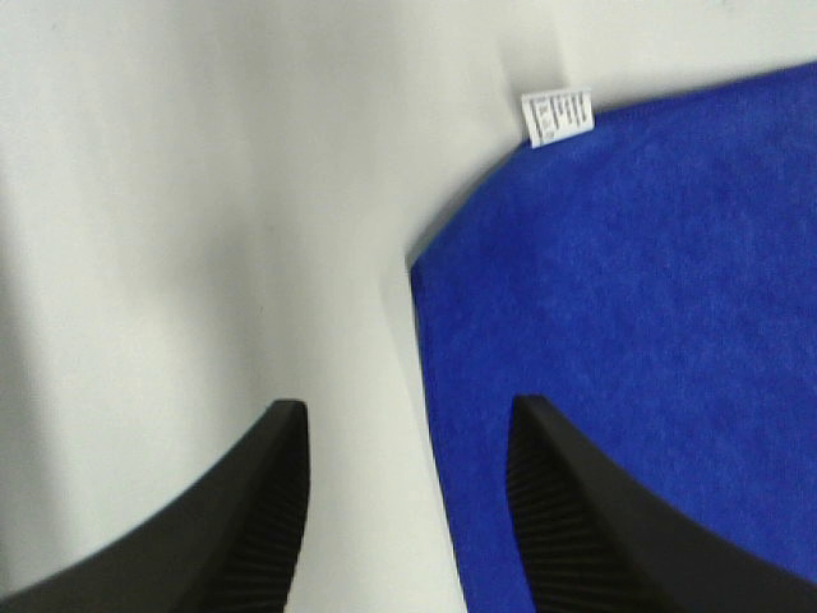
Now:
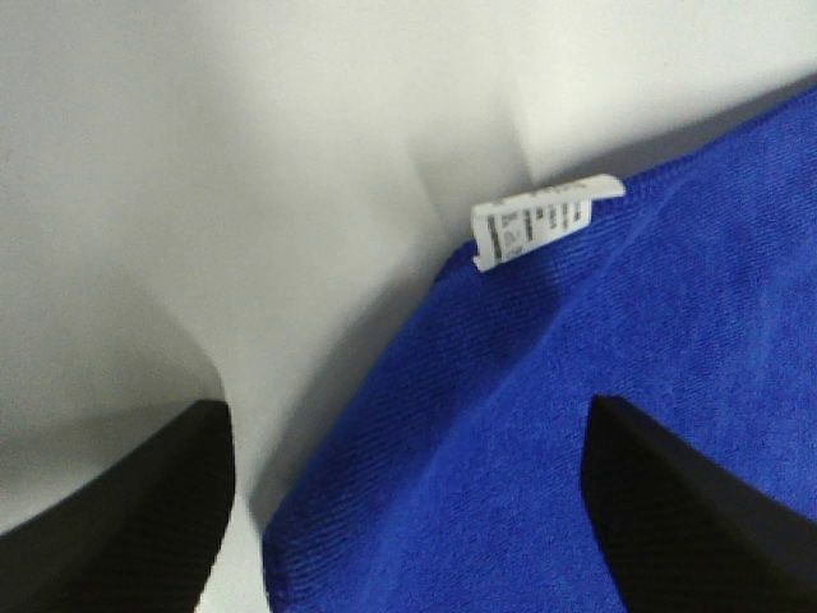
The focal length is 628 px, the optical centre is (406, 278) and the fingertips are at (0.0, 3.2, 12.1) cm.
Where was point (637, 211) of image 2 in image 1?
[628, 128]
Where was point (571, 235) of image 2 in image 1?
[583, 133]
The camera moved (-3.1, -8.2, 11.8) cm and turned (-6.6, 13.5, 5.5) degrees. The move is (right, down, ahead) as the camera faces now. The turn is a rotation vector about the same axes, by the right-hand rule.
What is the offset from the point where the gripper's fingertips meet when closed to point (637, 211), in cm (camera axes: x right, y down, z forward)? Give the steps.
In image 1: (628, 128)
Lens distortion: small
Corrected for the turn = (628, 128) rotated by (6.6, -13.5, -5.5) degrees = (458, 45)
Parallax in x = 458 - 637 = -179 px
Pixels from centre = 458 - 406 = 52 px
Depth = (focal length * move right - pixels from centre * move ahead) / parallax = (628 * (-3.1) - 52 * 11.8) / (-179) = (-1946.8 - 613.6) / (-179) = -2560.4 / (-179) = 14.3 cm
Right of the camera = (x - centre x) * depth / focal length = (637 - 406) * 14.3 / 628 = 5.3 cm
Down from the camera = (y - centre y) * depth / focal length = (211 - 278) * 14.3 / 628 = -1.5 cm
Offset = (right, down, depth) - fingertips = (5.3, -1.5, 14.3) - (0.0, 3.2, 12.1) = (5.3, -4.7, 2.2) cm
If I closed now, would that point be between the fingertips? no
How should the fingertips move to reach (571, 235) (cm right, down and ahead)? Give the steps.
In image 1: (583, 133)
Lens distortion: small
Corrected for the turn = (583, 133) rotated by (6.6, -13.5, -5.5) degrees = (416, 51)
Parallax in y = 51 - 235 = -184 px
Pixels from centre = 51 - 278 = -227 px
Depth = (focal length * move down - pixels from centre * move ahead) / parallax = (628 * (-8.2) - (-227) * 11.8) / (-184) = (-5149.6 - (-2678.6)) / (-184) = -2471 / (-184) = 13.4 cm
Right of the camera = (x - centre x) * depth / focal length = (571 - 406) * 13.4 / 628 = 3.5 cm
Down from the camera = (y - centre y) * depth / focal length = (235 - 278) * 13.4 / 628 = -0.9 cm
Offset = (right, down, depth) - fingertips = (3.5, -0.9, 13.4) - (0.0, 3.2, 12.1) = (3.5, -4.1, 1.3) cm
If I closed now, would that point be between the fingertips? no
